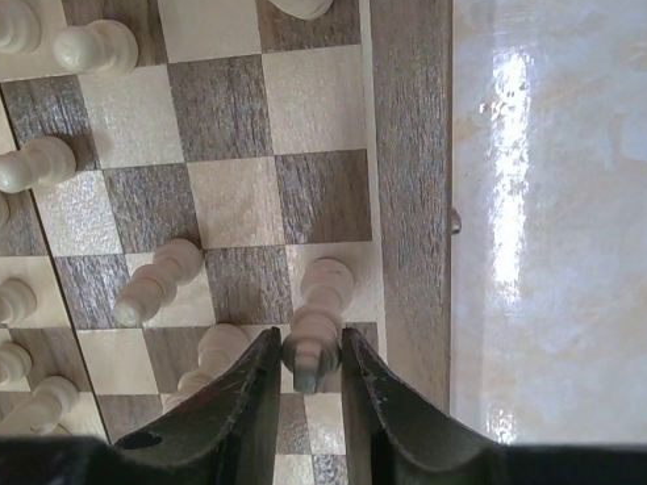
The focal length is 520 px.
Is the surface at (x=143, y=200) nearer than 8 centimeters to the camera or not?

No

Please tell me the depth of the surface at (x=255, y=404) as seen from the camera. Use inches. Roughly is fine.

4 inches

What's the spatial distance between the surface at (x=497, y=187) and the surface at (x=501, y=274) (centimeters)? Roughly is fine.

3 centimeters

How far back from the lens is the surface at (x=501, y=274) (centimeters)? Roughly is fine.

20 centimeters

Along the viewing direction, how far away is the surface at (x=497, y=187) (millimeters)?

187 millimeters

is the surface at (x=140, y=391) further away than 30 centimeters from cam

No

